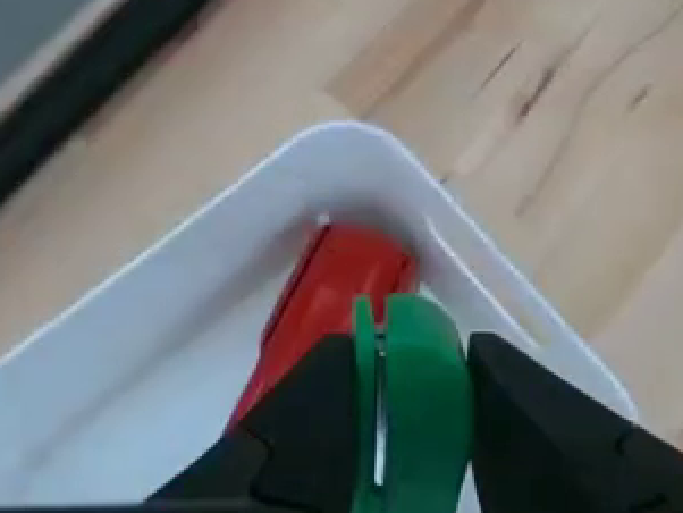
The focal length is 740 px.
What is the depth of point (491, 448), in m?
0.088
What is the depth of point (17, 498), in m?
0.272
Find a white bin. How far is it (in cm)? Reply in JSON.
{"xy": [110, 377], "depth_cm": 26.5}
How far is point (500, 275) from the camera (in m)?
0.218
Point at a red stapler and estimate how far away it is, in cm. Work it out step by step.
Location: (314, 307)
Opposite edges: (248, 379), (392, 235)
Size in pixels = sqrt((392 - 248)**2 + (379 - 235)**2) = 204 px
Real size ~ 6.8 cm
Distance = focal length * real size / size in pixels = 740 * 6.8 / 204 = 24.7 cm
